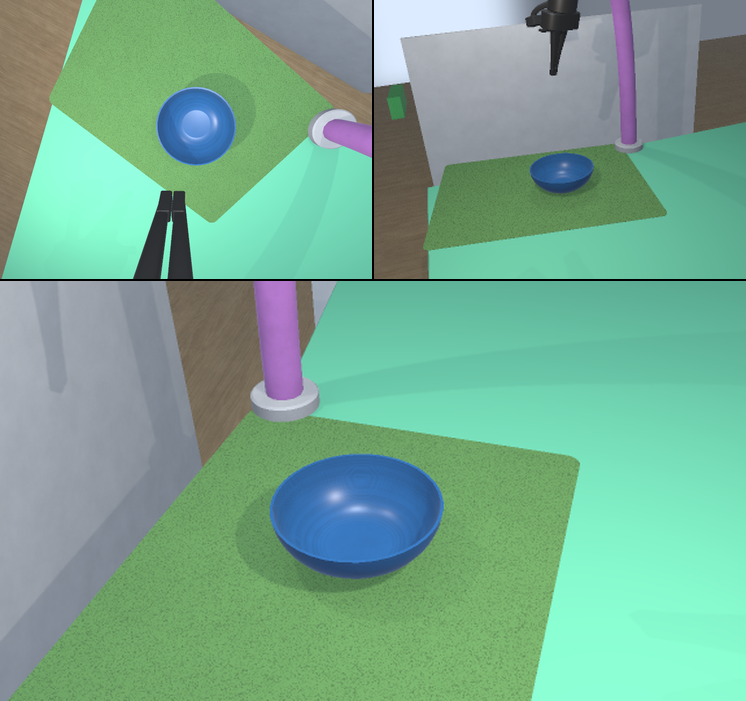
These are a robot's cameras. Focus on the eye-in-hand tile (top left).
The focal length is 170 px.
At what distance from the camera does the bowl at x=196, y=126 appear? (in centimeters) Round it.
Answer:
42 centimeters
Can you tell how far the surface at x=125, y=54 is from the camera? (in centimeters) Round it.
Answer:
40 centimeters
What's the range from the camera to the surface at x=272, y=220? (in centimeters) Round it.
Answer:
47 centimeters
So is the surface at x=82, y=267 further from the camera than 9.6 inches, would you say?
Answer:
Yep
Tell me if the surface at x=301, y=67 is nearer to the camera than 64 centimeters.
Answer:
Nope
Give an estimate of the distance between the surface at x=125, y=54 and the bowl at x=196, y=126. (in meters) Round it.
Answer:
0.24 meters
